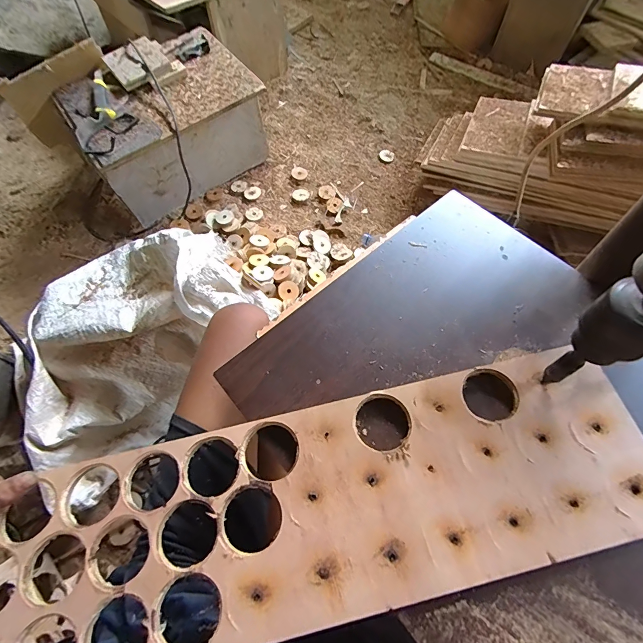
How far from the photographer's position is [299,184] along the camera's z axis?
1.168 metres

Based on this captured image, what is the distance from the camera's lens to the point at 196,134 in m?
0.973

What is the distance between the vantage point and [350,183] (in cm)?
116.6

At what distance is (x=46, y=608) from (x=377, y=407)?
343mm

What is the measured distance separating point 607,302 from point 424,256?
247 millimetres

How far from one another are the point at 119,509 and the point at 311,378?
0.737 feet

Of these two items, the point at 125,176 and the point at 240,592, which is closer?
the point at 240,592

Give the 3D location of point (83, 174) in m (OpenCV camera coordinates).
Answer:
(-0.852, -0.527, 1.272)

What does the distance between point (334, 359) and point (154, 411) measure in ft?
1.949

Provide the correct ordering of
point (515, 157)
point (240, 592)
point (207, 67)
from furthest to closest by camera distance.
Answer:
point (207, 67) > point (515, 157) > point (240, 592)

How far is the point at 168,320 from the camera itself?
0.741 metres

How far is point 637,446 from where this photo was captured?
350 millimetres

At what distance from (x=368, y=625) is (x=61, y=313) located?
32.25 inches

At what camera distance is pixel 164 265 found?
2.574 feet

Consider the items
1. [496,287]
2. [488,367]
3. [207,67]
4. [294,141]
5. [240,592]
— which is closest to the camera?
[240,592]

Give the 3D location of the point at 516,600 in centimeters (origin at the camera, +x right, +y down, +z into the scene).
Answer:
(16.8, 24.2, 30.8)

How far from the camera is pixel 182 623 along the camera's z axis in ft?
1.116

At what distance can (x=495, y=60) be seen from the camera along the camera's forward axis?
1.398 metres

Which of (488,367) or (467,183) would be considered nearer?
(488,367)

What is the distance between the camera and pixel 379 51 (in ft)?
4.972

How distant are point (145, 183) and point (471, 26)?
1.430 meters

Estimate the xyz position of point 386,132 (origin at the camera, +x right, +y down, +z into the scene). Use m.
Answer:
(0.238, -0.689, 1.293)
